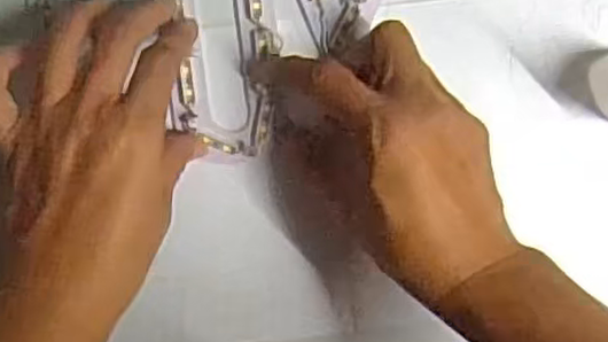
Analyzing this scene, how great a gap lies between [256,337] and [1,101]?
0.213 metres

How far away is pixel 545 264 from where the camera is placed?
386 mm

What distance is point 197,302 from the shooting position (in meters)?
0.475

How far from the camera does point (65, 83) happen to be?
1.216 ft

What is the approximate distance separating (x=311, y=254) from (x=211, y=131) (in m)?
0.094

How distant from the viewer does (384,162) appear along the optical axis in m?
0.378

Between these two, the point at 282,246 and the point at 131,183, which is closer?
the point at 131,183

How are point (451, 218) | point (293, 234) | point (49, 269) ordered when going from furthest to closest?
point (293, 234) > point (451, 218) > point (49, 269)

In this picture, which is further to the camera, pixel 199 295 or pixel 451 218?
pixel 199 295

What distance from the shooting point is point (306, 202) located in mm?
464

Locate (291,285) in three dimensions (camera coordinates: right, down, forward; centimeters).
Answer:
(-0.8, 6.7, 47.6)

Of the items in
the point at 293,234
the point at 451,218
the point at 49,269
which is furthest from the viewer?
the point at 293,234

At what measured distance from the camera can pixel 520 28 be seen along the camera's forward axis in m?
0.453

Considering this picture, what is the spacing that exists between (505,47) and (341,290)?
17.2cm

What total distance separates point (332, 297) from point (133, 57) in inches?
7.48

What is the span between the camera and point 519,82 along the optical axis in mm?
467

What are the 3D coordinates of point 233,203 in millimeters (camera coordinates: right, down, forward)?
(-41, 19, 456)

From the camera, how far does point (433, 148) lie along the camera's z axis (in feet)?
1.265

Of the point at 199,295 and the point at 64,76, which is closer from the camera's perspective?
the point at 64,76

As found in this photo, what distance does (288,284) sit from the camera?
47.6 centimetres

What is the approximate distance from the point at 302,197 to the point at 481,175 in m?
0.109

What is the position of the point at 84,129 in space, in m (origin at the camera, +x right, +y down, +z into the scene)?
(-0.101, -0.019, 0.357)

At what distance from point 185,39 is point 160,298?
16.1 cm
